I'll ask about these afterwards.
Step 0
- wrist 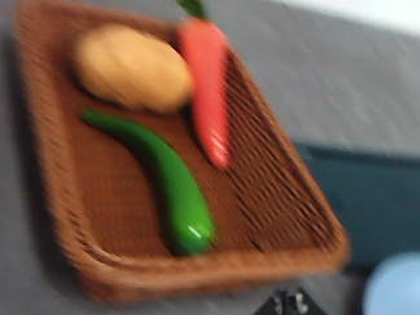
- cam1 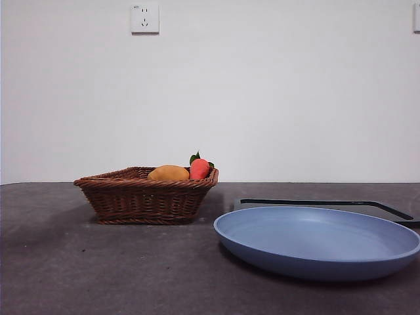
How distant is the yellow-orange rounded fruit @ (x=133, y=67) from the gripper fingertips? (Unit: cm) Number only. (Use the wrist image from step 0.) 37.7
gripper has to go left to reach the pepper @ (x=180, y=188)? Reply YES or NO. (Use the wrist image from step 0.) YES
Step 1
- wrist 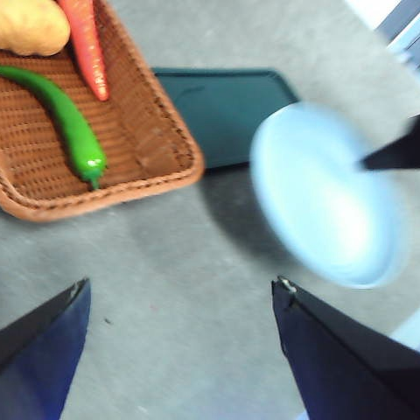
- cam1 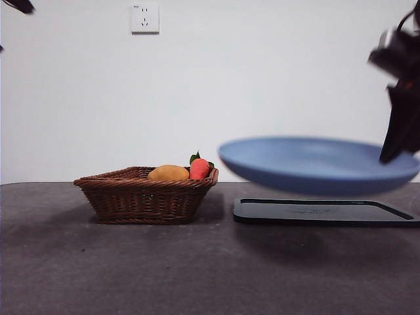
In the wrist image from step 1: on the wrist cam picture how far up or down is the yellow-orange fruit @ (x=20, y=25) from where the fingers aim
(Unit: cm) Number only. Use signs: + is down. -10.5
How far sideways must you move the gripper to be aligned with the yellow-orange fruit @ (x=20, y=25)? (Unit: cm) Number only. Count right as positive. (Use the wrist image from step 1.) -15.8
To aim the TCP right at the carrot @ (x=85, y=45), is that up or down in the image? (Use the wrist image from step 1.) up
